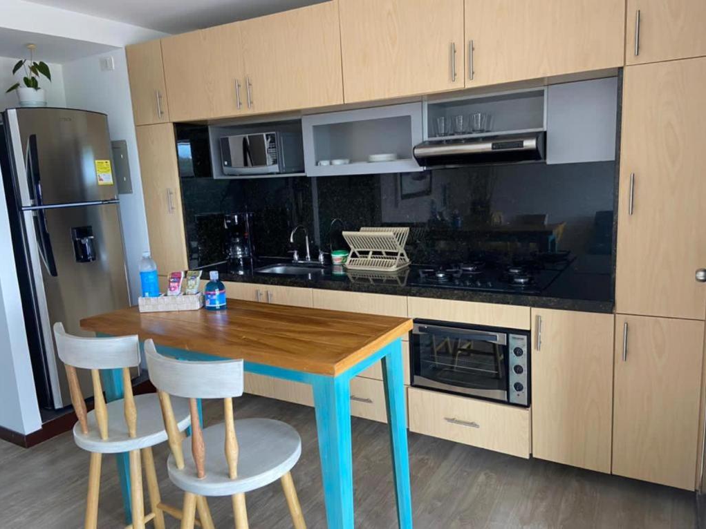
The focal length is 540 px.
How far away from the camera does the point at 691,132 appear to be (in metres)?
2.01

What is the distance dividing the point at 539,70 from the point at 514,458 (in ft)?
6.01

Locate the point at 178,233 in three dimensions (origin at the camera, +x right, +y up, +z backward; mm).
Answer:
(-1148, 207, -3527)

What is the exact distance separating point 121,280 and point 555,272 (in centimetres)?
268

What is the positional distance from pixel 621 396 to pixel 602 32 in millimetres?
1489

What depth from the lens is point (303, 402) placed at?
3170 mm

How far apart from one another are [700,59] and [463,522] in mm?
1994

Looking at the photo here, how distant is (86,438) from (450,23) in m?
2.26

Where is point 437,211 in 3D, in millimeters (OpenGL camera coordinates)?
(503, 315, -3192)

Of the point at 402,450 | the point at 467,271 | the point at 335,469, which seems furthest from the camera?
the point at 467,271

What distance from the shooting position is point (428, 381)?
2.73m

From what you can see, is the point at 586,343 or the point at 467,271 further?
the point at 467,271

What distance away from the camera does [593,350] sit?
7.45 ft

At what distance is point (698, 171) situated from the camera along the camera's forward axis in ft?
6.60

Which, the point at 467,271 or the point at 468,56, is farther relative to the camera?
the point at 467,271

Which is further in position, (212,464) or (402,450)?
(402,450)

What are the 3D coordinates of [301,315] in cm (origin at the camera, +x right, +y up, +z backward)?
(-20, -20, -212)

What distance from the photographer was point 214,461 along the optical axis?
5.29ft

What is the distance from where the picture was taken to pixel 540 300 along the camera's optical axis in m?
2.35

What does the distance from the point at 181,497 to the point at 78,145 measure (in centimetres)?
215

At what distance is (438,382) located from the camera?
8.86 feet

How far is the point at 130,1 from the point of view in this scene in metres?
2.94

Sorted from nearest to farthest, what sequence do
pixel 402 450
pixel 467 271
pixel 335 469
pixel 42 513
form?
pixel 335 469 → pixel 402 450 → pixel 42 513 → pixel 467 271
